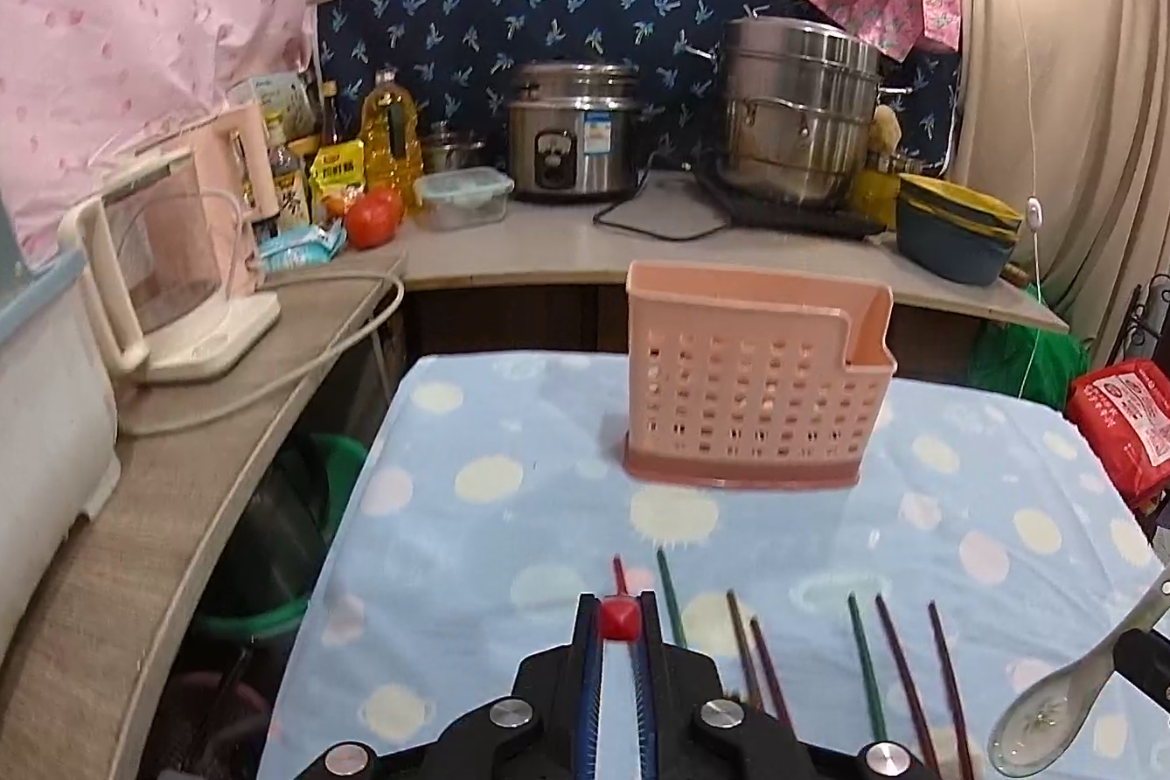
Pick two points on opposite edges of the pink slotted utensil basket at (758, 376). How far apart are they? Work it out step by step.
True span ≈ 16.0 cm
Opposite edges: (753, 487), (764, 270)
Span in the image = √((764 − 753)² + (487 − 270)²) = 217 px
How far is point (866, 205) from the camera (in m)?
0.899
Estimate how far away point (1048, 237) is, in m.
0.943
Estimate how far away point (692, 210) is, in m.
0.876
